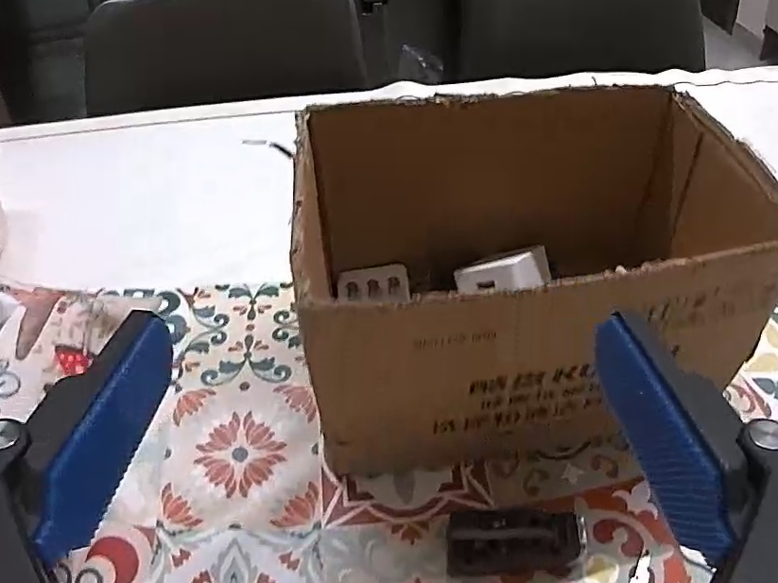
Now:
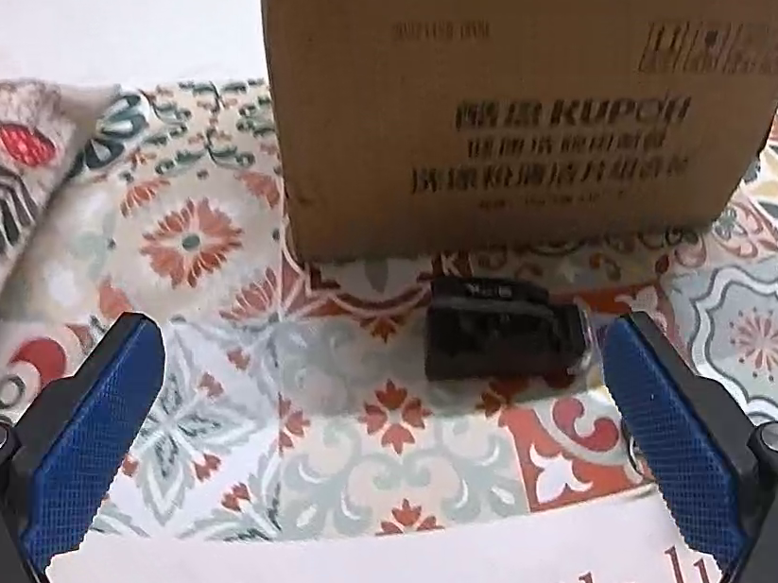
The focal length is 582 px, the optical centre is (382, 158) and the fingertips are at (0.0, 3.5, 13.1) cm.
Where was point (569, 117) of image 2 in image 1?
[569, 376]
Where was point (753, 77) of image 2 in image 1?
[740, 317]
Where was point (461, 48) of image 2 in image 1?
[473, 348]
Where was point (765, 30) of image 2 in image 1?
[750, 283]
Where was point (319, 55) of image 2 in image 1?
[350, 362]
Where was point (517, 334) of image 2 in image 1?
[522, 548]
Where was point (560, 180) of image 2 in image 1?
[562, 411]
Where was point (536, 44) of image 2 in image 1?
[538, 338]
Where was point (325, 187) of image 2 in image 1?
[360, 436]
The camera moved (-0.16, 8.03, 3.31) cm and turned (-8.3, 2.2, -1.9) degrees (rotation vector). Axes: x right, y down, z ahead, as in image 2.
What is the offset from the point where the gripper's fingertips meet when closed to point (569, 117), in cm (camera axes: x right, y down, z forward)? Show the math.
In image 1: (569, 376)
Lens distortion: too large to triangulate
Depth ≈ 22.0 cm
Right of the camera ≈ 7.3 cm
Down from the camera ≈ -1.6 cm
From the fingertips = (right, down, depth) - fingertips = (7.3, -1.6, 22.0) - (0.0, 3.5, 13.1) = (7.3, -5.1, 8.9) cm
Between the fingers? no
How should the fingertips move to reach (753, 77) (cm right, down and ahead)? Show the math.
In image 1: (740, 317)
Lens distortion: too large to triangulate
Depth ≈ 21.2 cm
Right of the camera ≈ 16.0 cm
Down from the camera ≈ -3.5 cm
From the fingertips = (right, down, depth) - fingertips = (16.0, -3.5, 21.2) - (0.0, 3.5, 13.1) = (16.0, -7.0, 8.1) cm
Between the fingers? no
